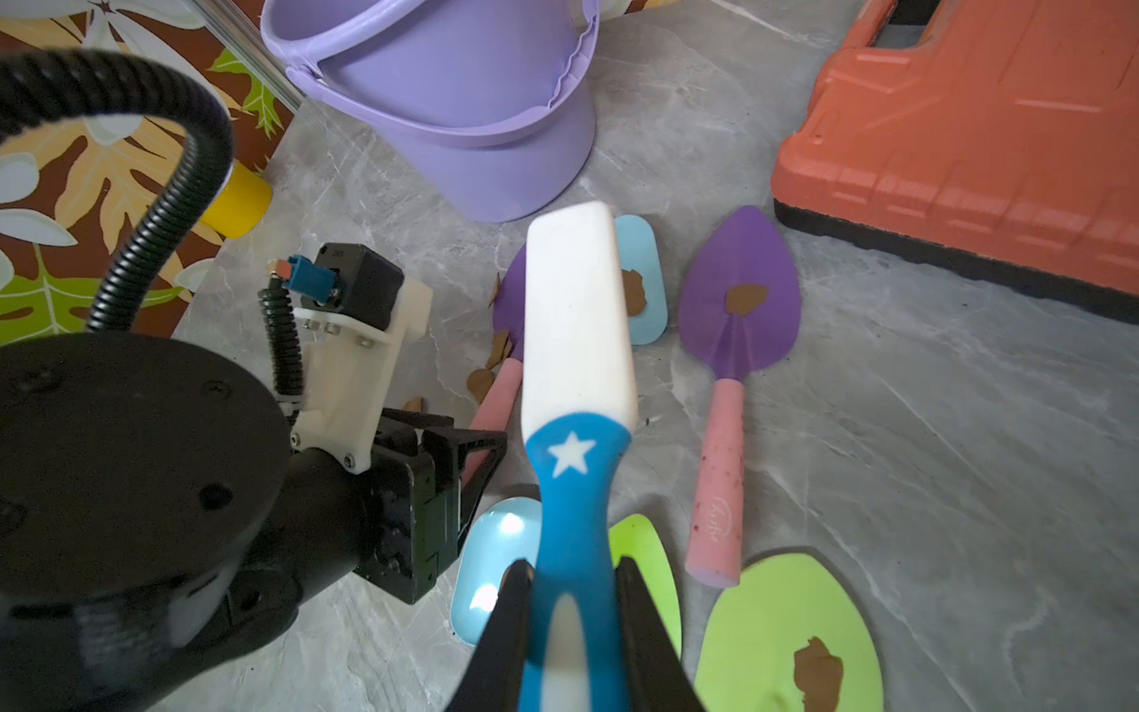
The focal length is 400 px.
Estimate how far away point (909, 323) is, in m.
0.226
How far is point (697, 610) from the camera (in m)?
0.212
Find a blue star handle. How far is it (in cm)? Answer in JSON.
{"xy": [575, 666], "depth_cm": 7.1}
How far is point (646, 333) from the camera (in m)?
0.274
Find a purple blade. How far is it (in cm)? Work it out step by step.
Pixel: (745, 256)
Opposite edges: (691, 351), (789, 253)
Size in pixels = √((789 - 691)² + (351 - 253)²) = 139 px
True size ≈ 8.4 cm
Distance from the camera = focal length · true size / size in pixels = 400 · 8.4 / 139 = 24.2 cm
